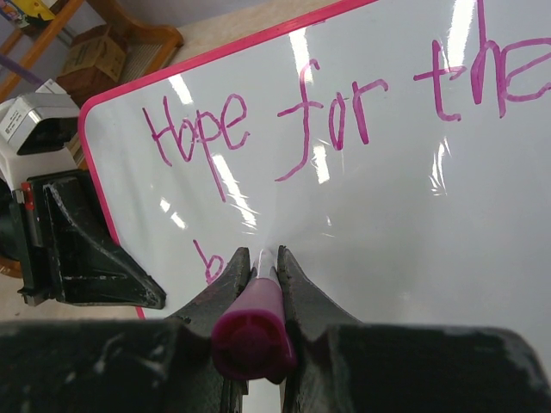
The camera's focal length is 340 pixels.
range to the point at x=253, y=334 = 6.5 cm
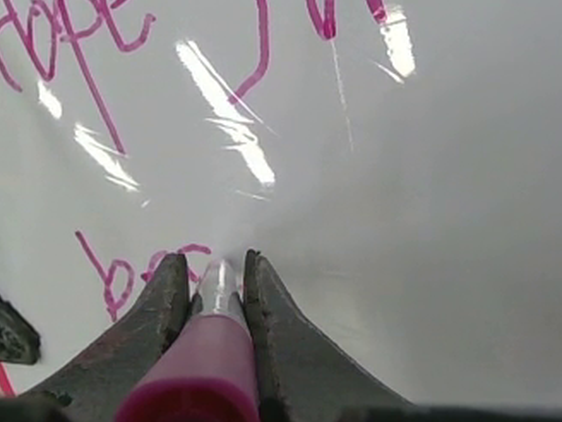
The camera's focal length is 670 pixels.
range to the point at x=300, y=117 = 19.3 cm
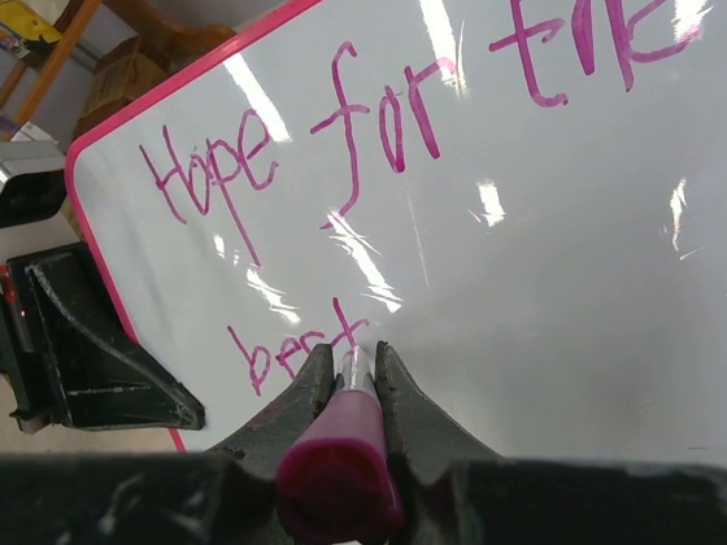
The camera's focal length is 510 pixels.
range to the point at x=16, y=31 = 54.4 cm
